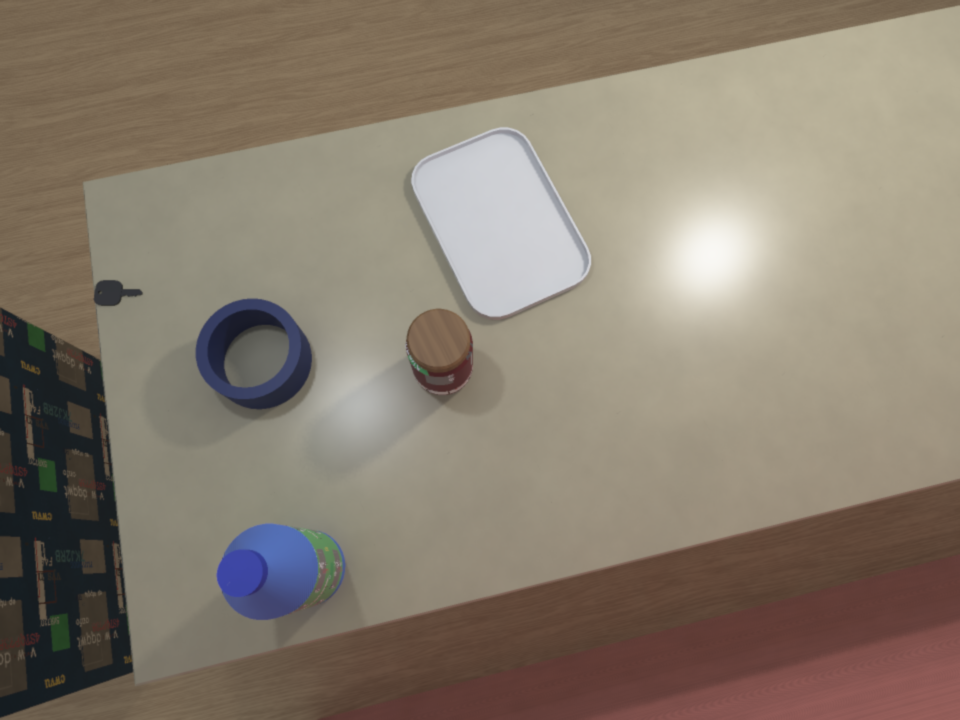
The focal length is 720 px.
Is the key near (112,292) more than 60 cm from where the picture was taken?
yes
Range to the jar near (440,351)? Reply in plain English.
Measured from the camera, the jar near (440,351) is 62.1 cm away.
Check: the tray near (500,223) nearer than 100 cm to camera?
yes
Of the spot at pixel (15,557) and the spot at pixel (529,160), which one is farther from the camera? Reply in plain English.
Comparing the spot at pixel (529,160) with the spot at pixel (15,557), the object at greater depth is the spot at pixel (15,557).
Report the depth value at the spot at pixel (481,281). Reply in plain English.
From where the picture was taken, the spot at pixel (481,281) is about 74.2 cm away.
Camera-to-spot at pixel (738,260) range? Reply in plain English.
From where the picture was taken, the spot at pixel (738,260) is about 75.3 cm away.
Distance of the spot at pixel (416,351) from camera < 40 cm?
no
How far away from the viewer does the spot at pixel (504,225) sit? Reply in plain English.
The depth at the spot at pixel (504,225) is 75.8 cm.
